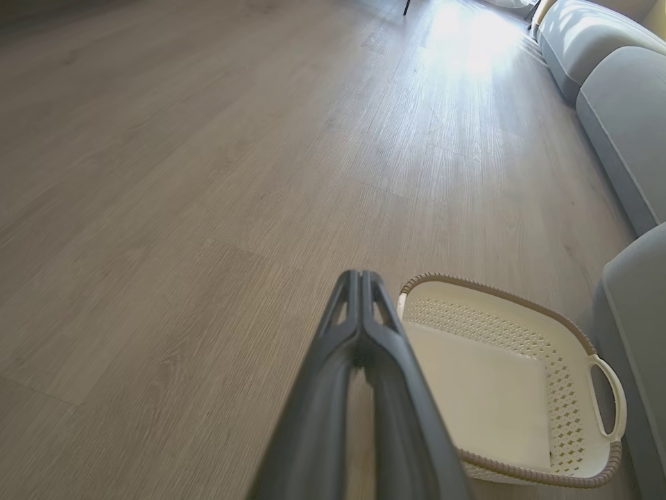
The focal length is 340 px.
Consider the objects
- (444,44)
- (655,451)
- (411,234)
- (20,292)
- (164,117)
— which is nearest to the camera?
(655,451)

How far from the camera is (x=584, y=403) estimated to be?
1.391 feet

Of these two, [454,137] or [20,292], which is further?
[454,137]

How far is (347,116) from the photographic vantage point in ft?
3.426

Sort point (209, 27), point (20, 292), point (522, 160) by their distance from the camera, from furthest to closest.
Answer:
point (209, 27) > point (522, 160) > point (20, 292)

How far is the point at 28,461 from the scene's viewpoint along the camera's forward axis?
0.406 metres

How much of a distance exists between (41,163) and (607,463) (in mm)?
1050

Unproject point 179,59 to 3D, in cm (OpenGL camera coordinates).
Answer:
(-48.3, 60.0, -108.1)

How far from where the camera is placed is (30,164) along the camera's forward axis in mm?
704

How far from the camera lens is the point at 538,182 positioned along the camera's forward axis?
1005 millimetres

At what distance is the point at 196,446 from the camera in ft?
1.446

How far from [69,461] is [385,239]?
0.587 meters

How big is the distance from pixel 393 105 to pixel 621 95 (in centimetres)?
84.0

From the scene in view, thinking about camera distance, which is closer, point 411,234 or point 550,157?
point 411,234

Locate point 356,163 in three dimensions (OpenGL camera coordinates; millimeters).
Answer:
(63, 231, -892)

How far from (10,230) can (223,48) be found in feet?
2.975

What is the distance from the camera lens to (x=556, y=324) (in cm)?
47.7

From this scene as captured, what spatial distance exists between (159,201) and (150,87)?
0.462 meters

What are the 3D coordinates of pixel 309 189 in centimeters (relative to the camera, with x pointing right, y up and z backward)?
(-5.6, 14.0, -79.2)

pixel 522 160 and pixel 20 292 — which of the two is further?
pixel 522 160

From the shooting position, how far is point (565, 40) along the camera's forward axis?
1.632 meters

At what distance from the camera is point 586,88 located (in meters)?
1.320

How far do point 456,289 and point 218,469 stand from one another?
1.274 ft
